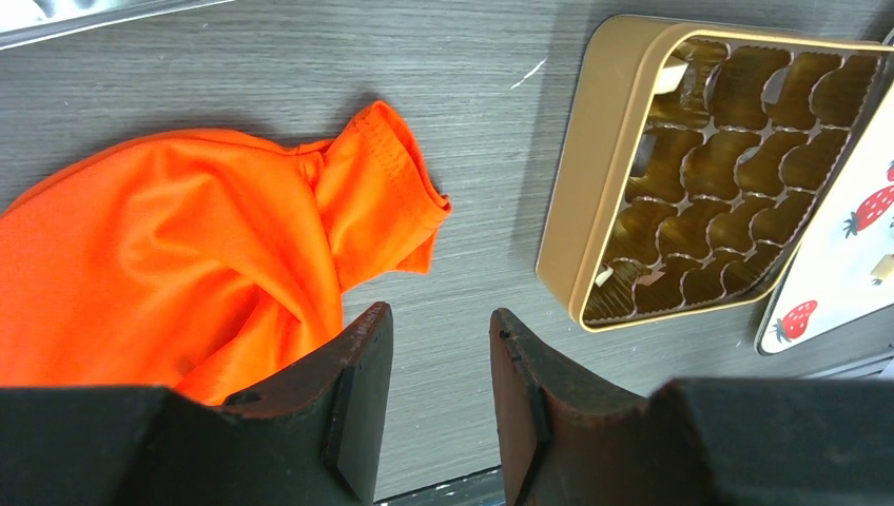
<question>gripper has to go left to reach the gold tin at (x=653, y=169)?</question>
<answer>No.</answer>
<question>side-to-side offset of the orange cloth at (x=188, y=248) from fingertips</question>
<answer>Left: 12 cm.</answer>
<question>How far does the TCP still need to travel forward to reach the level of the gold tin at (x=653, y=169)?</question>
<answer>13 cm.</answer>
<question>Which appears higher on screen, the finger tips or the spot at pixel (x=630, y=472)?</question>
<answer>The finger tips.</answer>
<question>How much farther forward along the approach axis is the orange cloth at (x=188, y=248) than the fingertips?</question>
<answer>6 cm.</answer>
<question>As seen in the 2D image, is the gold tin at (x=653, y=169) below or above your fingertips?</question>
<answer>Above.</answer>
